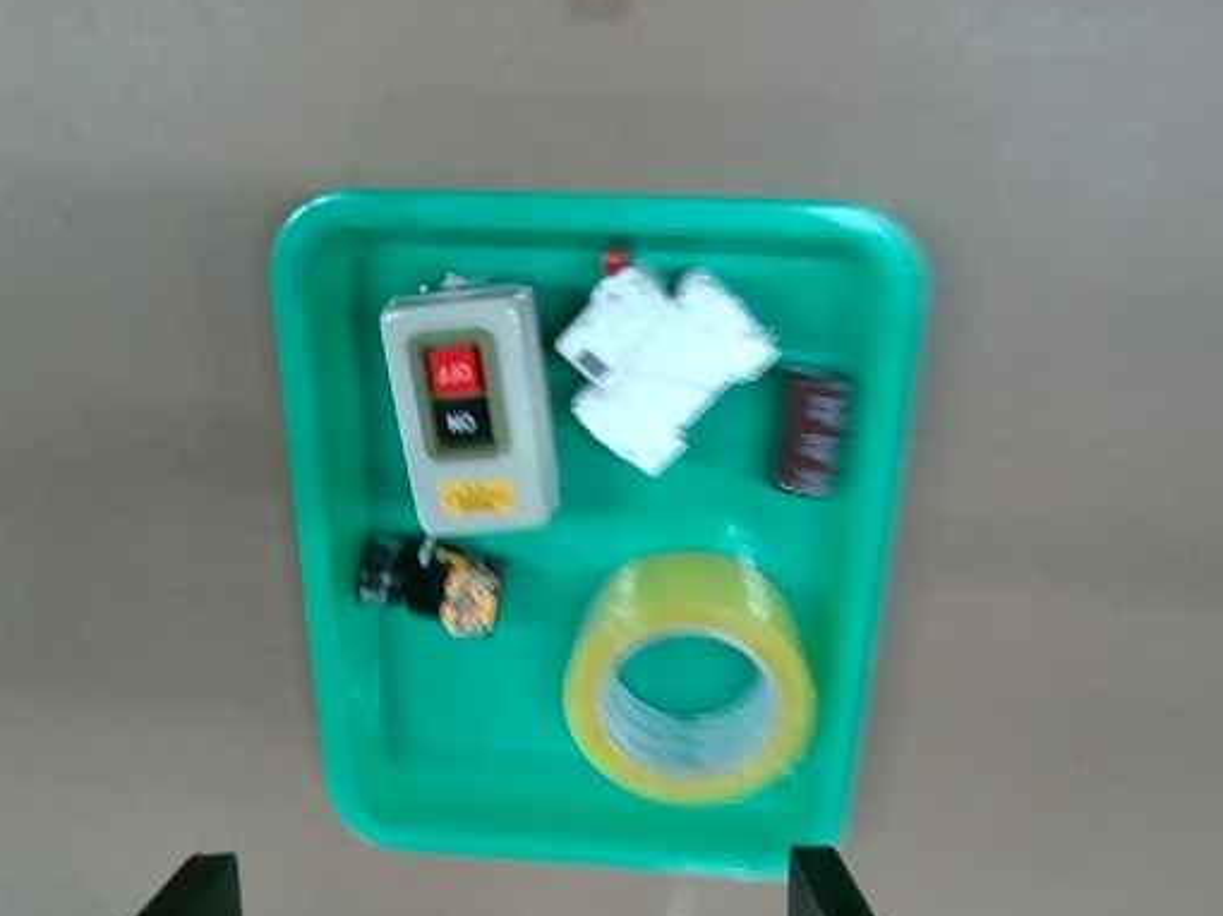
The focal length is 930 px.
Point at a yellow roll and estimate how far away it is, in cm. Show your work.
Position in the image: (696, 758)
Opposite edges: (649, 560), (718, 802)
Size in pixels = sqrt((718 - 649)**2 + (802 - 560)**2) = 252 px
Physical size ~ 11.8 cm
Depth = focal length * physical size / size in pixels = 930 * 11.8 / 252 = 43.5 cm
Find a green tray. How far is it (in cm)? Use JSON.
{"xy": [444, 739], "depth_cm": 49.8}
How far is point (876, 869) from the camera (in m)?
0.504
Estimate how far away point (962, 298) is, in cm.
38.4
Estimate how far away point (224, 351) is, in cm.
42.5
